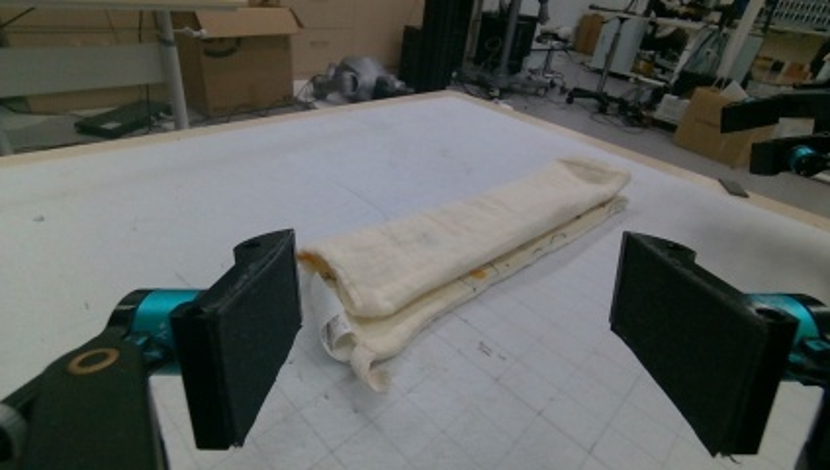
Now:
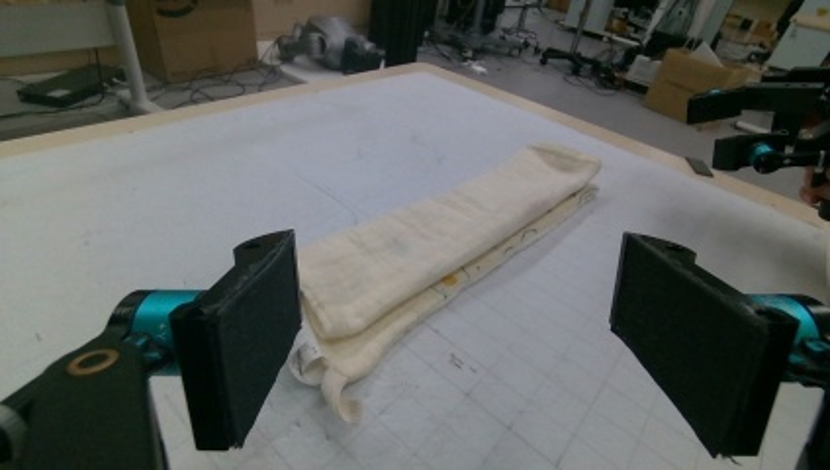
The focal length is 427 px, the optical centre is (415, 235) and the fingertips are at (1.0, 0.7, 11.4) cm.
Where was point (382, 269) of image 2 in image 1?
[412, 259]
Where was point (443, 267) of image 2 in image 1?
[472, 259]
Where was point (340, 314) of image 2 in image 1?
[371, 296]
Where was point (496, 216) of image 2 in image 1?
[524, 217]
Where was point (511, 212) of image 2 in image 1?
[540, 213]
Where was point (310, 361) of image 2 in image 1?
[340, 335]
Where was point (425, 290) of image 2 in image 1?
[454, 282]
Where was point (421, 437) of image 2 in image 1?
[450, 416]
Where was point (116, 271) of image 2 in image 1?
[160, 253]
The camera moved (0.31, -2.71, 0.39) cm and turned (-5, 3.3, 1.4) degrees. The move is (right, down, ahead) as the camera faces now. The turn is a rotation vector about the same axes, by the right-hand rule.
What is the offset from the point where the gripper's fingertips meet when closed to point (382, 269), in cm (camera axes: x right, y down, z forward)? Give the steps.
Match in image 1: (412, 259)
Lens distortion: small
With the camera's turn undone = (412, 259) rotated by (5, -3.3, -1.4) degrees = (388, 222)
Shift in y = 222 − 269 = -47 px
Pixels from centre = 222 − 235 = -13 px
Depth = (focal length × move down − pixels from centre × move ahead) ÷ shift = (427 × (-2.71) − (-13) × 0.39) ÷ (-47) = (-1157.17 − (-5.07)) ÷ (-47) = -1152.1 ÷ (-47) = 24.5 cm
Right of the camera = (x − centre x) × depth ÷ focal length = (382 − 415) × 24.5 ÷ 427 = -1.9 cm
Down from the camera = (y − centre y) × depth ÷ focal length = (269 − 235) × 24.5 ÷ 427 = 2.0 cm
Offset = (right, down, depth) − fingertips = (-1.9, 2.0, 24.5) − (1.0, 0.7, 11.4) = (-2.9, 1.3, 13.1) cm
Would the fingertips close on that exact spot? no
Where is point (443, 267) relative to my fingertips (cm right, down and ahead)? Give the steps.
Match in image 1: (472, 259)
Lens distortion: small
With the camera's turn undone = (472, 259) rotated by (5, -3.3, -1.4) degrees = (447, 221)
Shift in y = 221 − 267 = -46 px
Pixels from centre = 221 − 235 = -14 px
Depth = (focal length × move down − pixels from centre × move ahead) ÷ shift = (427 × (-2.71) − (-14) × 0.39) ÷ (-46) = (-1157.17 − (-5.46)) ÷ (-46) = -1151.71 ÷ (-46) = 25.0 cm
Right of the camera = (x − centre x) × depth ÷ focal length = (443 − 415) × 25.0 ÷ 427 = 1.6 cm
Down from the camera = (y − centre y) × depth ÷ focal length = (267 − 235) × 25.0 ÷ 427 = 1.9 cm
Offset = (right, down, depth) − fingertips = (1.6, 1.9, 25.0) − (1.0, 0.7, 11.4) = (0.6, 1.2, 13.6) cm
Would the fingertips close on that exact spot? no
